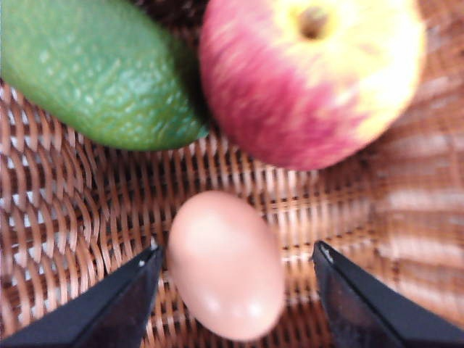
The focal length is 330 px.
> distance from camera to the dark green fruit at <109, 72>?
106 millimetres
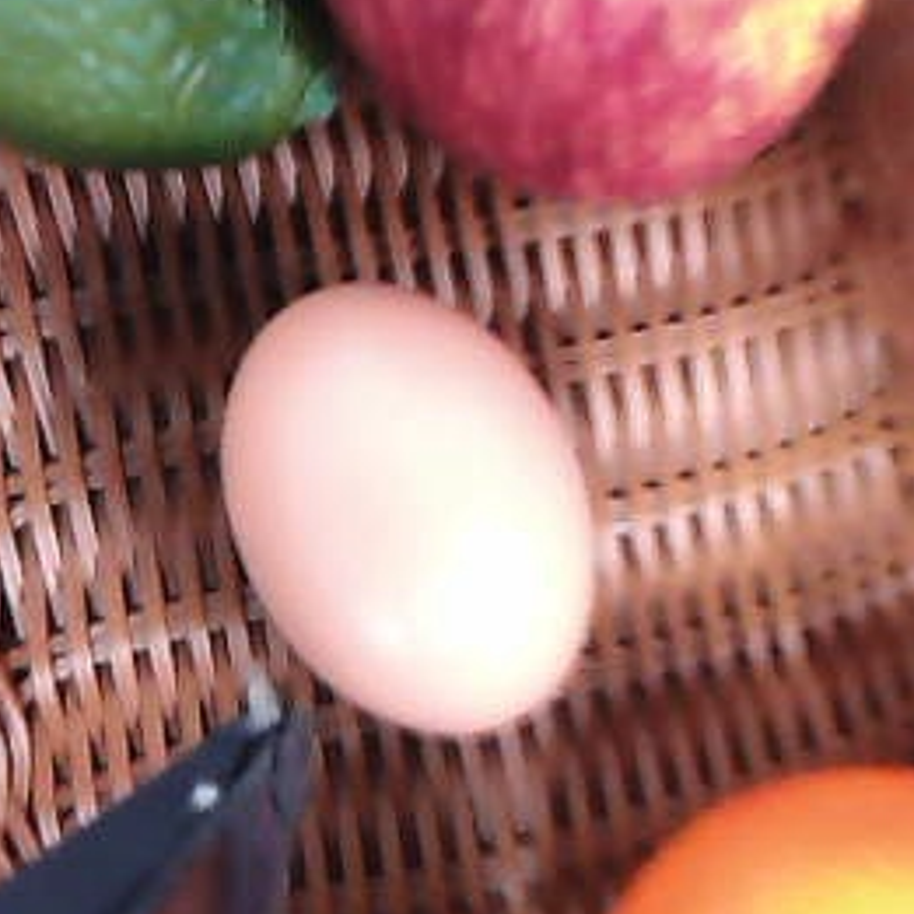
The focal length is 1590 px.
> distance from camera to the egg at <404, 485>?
189 millimetres
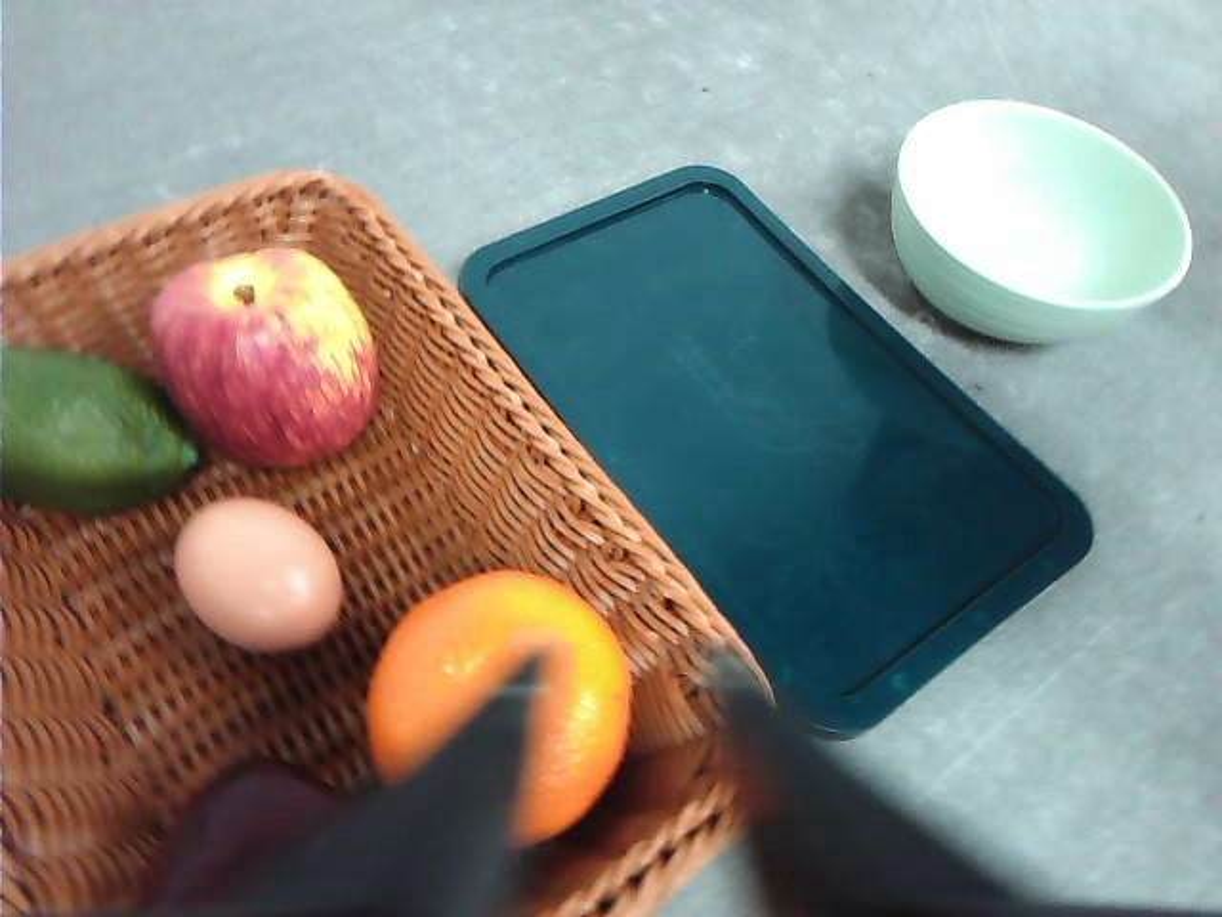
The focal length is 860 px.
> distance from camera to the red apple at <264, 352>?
281 millimetres
